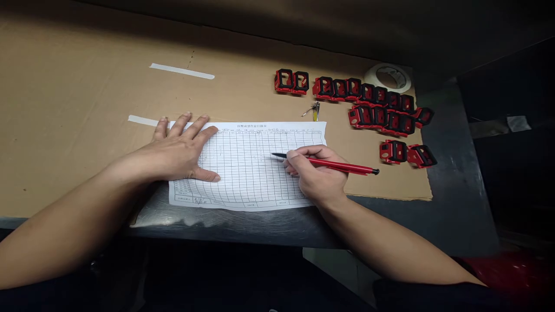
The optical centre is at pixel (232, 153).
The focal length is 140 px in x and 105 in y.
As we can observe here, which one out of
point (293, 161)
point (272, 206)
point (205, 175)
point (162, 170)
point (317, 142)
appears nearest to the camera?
point (162, 170)

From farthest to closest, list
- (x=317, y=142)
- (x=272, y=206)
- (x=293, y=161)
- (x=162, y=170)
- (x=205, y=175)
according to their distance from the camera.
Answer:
(x=317, y=142) > (x=272, y=206) > (x=205, y=175) > (x=293, y=161) > (x=162, y=170)

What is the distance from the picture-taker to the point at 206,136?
0.225 m

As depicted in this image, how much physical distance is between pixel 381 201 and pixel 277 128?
0.929ft

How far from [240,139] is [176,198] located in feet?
0.542

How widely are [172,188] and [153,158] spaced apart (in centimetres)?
5.5

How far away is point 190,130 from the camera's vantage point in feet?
0.733

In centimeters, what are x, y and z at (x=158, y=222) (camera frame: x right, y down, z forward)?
(-11.6, 14.4, 21.5)

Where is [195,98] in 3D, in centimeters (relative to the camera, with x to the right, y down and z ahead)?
(-7.2, -14.3, 26.8)

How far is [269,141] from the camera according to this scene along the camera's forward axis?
26.4cm

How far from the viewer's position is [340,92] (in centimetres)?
29.8

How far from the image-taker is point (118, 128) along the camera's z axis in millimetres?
235

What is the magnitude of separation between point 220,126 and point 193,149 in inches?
3.54

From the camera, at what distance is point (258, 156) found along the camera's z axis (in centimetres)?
25.4

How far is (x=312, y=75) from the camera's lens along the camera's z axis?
31.3 cm

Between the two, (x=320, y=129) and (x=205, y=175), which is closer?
(x=205, y=175)

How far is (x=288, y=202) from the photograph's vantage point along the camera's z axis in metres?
0.245

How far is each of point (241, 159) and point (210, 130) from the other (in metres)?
0.087

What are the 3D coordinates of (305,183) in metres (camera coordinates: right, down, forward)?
(0.100, 0.056, 0.186)

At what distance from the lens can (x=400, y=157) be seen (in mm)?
276

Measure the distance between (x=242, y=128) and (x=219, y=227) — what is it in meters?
0.231

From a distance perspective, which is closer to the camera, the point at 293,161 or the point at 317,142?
the point at 293,161

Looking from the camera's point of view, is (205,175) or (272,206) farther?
(272,206)
